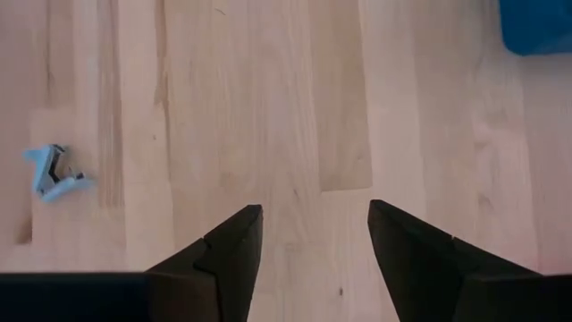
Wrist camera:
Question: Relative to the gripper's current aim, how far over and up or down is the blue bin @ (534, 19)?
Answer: 18.3 cm to the right, 8.1 cm up.

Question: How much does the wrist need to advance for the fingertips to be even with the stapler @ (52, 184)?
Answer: Approximately 14.1 cm.

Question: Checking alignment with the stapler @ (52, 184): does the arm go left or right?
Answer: Left.

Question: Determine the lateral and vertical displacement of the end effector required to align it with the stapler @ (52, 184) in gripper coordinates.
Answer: 22.5 cm to the left, 5.6 cm down.

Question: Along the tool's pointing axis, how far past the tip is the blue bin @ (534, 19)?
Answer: Approximately 15.4 cm.

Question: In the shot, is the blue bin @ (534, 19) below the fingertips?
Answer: No.

